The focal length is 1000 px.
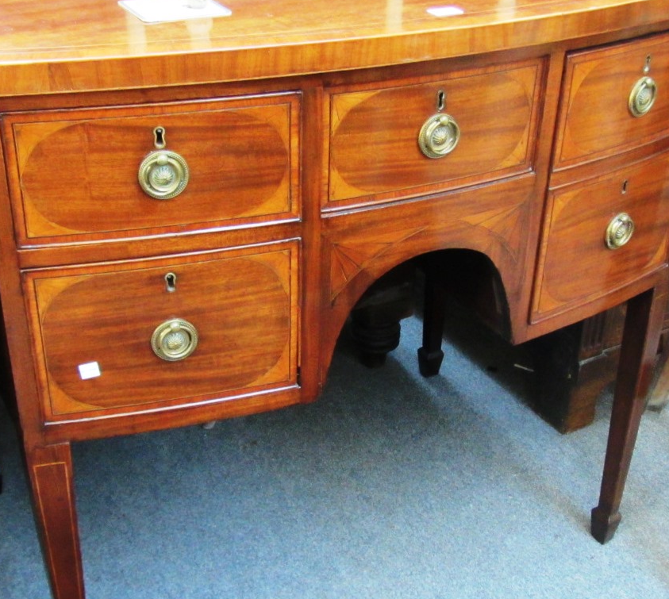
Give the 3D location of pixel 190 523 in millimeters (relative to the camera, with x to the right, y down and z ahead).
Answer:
(-240, 372, 1655)

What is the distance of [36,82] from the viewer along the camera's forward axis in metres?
0.89

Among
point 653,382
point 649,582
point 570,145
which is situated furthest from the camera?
point 653,382

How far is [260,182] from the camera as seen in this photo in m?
1.04

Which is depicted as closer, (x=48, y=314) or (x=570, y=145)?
(x=48, y=314)

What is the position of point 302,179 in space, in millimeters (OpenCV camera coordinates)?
(-34, -126, 1059)

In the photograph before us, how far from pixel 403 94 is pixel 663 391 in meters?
1.12

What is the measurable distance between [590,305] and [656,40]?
36 cm

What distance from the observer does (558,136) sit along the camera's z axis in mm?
1211

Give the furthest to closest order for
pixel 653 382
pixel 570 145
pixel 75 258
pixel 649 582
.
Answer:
1. pixel 653 382
2. pixel 649 582
3. pixel 570 145
4. pixel 75 258

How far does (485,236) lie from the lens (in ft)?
4.01

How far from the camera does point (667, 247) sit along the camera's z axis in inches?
57.2

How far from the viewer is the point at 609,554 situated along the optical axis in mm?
1637

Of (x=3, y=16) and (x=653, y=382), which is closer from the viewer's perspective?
(x=3, y=16)

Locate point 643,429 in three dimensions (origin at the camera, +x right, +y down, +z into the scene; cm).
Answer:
(59, 25, 194)

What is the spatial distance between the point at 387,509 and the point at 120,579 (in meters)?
0.46

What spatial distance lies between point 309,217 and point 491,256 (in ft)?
0.92

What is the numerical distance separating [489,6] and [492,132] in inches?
5.4

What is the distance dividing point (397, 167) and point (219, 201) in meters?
0.21

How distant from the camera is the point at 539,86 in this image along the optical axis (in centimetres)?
117

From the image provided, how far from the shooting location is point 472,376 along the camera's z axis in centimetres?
207

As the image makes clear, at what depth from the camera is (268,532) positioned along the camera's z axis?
1.64 m

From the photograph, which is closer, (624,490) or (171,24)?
(171,24)
